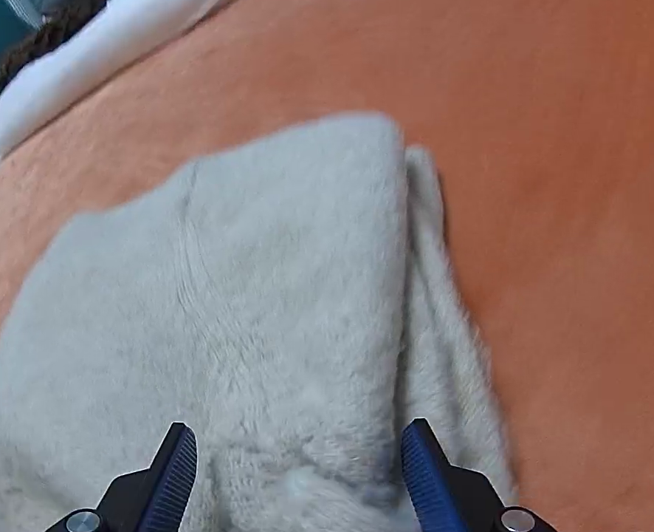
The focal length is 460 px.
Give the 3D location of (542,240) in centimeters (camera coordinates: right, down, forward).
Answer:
(10.5, -1.5, 20.5)

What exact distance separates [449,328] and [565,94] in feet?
0.70

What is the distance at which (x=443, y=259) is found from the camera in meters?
0.19

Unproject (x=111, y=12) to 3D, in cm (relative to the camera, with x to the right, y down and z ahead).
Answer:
(-47.4, -59.7, 84.7)

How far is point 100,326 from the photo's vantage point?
0.21 metres

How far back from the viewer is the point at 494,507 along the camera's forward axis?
3.04 inches

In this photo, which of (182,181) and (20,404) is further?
(182,181)

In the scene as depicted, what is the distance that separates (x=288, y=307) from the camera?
16.9 cm

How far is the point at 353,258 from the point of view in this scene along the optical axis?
0.17m

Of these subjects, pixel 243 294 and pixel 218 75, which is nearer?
pixel 243 294

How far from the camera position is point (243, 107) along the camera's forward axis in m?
0.45

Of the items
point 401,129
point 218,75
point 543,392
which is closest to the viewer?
point 543,392

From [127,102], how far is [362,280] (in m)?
0.69

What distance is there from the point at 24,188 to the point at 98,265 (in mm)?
619

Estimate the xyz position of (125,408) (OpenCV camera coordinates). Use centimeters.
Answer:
(-8.2, 5.7, 16.7)

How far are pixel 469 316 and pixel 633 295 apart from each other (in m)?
0.08

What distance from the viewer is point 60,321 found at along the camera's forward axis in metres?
0.22

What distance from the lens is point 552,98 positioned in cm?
27.3

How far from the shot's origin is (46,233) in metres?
0.49

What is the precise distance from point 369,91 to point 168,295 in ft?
0.84

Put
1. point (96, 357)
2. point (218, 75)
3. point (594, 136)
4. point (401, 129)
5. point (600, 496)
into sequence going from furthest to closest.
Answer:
point (218, 75)
point (401, 129)
point (594, 136)
point (96, 357)
point (600, 496)

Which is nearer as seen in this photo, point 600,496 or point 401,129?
point 600,496

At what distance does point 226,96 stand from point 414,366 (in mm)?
434
